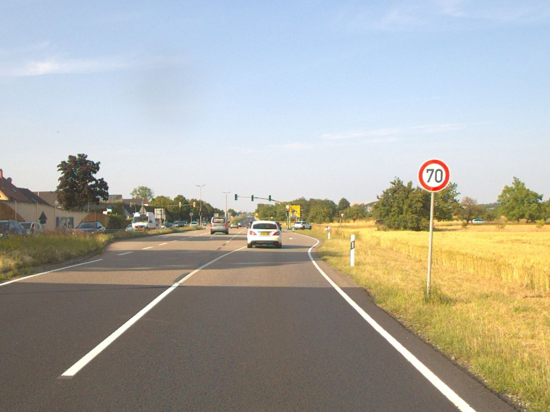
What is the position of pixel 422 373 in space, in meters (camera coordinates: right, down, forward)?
(1.52, 1.64, 6.75)

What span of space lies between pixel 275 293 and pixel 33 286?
537 cm

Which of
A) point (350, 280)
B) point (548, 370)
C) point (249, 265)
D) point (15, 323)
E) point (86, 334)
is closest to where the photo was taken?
point (548, 370)

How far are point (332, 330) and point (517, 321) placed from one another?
3.06 metres

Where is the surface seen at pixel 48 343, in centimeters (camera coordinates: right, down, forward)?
(-275, 159, 795)

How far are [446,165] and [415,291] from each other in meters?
3.02

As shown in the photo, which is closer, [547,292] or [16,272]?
[547,292]

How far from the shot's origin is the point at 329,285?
15.4m

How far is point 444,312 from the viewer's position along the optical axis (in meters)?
10.8

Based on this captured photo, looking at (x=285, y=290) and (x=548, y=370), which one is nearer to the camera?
(x=548, y=370)

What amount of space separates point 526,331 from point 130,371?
5322 millimetres

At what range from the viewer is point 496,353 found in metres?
7.41

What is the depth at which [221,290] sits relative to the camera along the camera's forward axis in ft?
46.5

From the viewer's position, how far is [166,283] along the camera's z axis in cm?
1558

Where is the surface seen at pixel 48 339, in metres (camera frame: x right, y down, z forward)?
(-2.88, 1.62, 8.32)

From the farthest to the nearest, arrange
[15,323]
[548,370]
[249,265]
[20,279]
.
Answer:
[249,265], [20,279], [15,323], [548,370]

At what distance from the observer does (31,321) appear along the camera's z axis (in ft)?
31.6

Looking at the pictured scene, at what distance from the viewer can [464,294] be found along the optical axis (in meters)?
13.7

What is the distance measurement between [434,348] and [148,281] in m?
9.54

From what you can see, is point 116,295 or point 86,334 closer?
point 86,334

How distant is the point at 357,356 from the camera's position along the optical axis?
24.4ft

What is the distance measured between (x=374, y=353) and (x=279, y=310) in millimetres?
3654

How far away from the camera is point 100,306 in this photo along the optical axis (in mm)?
11323
